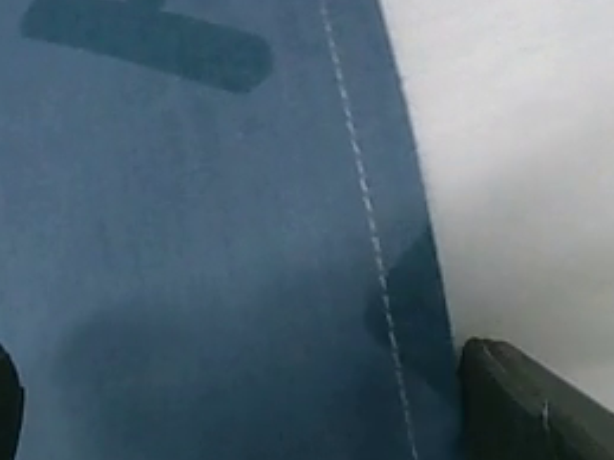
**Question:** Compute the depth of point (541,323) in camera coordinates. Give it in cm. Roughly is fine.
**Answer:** Point (541,323) sits about 14 centimetres away.

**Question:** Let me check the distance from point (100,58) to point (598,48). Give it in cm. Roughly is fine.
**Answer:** Just about 9 centimetres.

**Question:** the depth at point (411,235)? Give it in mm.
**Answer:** The depth is 147 millimetres.

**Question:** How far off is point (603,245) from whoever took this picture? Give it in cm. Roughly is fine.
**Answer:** 14 centimetres from the camera.

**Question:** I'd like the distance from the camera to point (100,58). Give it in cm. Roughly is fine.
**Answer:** About 17 centimetres.

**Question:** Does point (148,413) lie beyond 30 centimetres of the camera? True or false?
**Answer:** false

